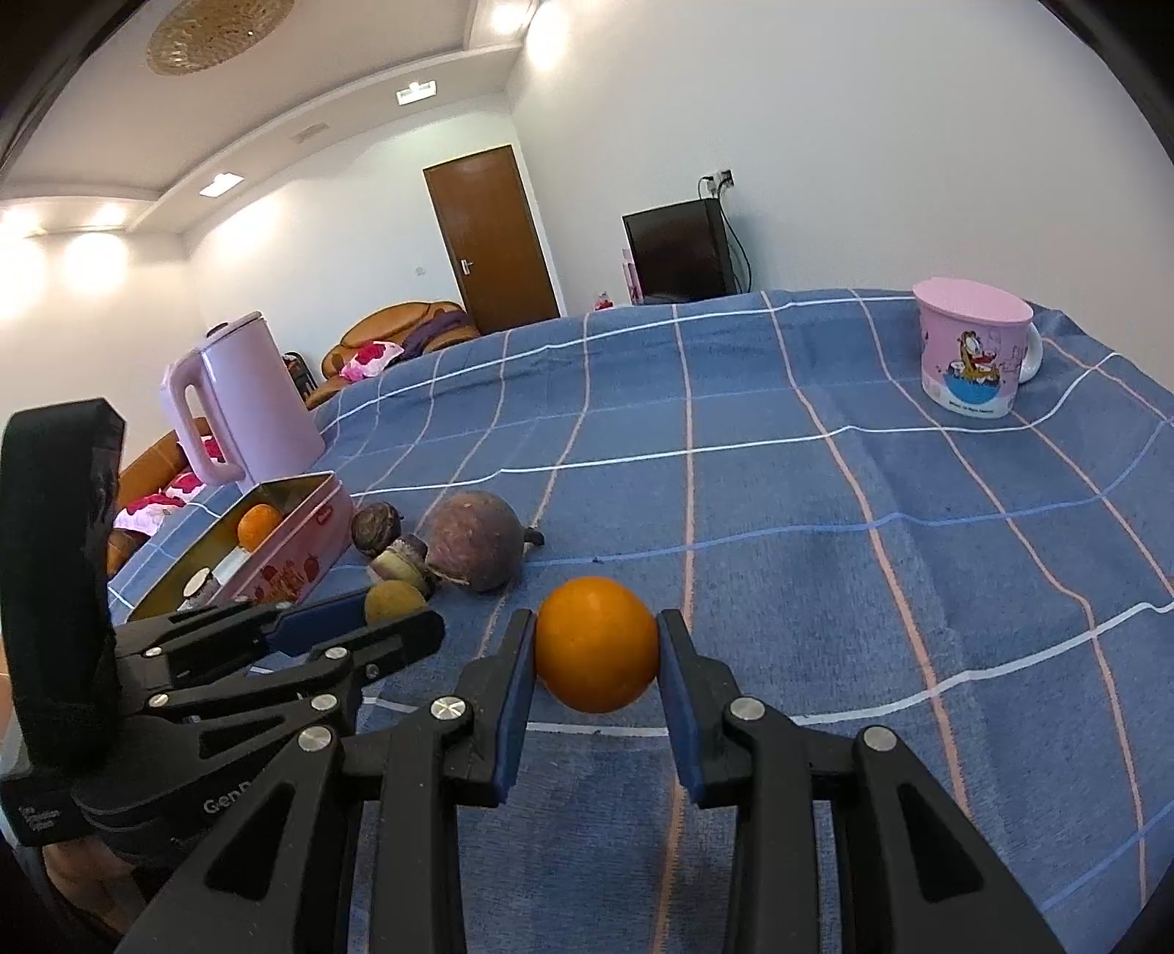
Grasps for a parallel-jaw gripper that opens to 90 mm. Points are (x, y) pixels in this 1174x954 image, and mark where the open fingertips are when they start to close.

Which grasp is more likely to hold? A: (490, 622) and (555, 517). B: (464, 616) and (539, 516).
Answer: B

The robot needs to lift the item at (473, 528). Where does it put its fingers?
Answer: [[418, 593], [545, 529]]

